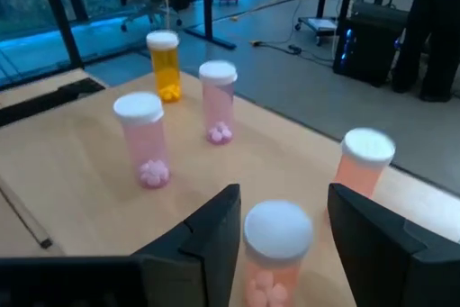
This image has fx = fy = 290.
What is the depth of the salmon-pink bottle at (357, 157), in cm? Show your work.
Physical span ≈ 2.3 cm
Edge pixels: (341, 149), (382, 169)
Span in pixels = √((382 - 341)² + (169 - 149)²) = 46 px
Distance from the camera = focal length · physical span / span in pixels = 290 · 2.3 / 46 = 14.5 cm
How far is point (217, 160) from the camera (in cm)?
22.4
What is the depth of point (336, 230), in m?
0.096
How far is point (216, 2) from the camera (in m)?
4.181
